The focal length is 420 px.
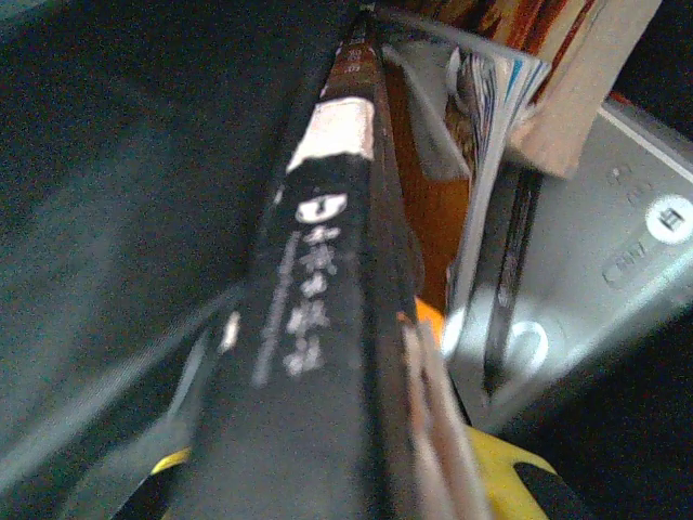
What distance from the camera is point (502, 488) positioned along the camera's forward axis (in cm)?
5.8
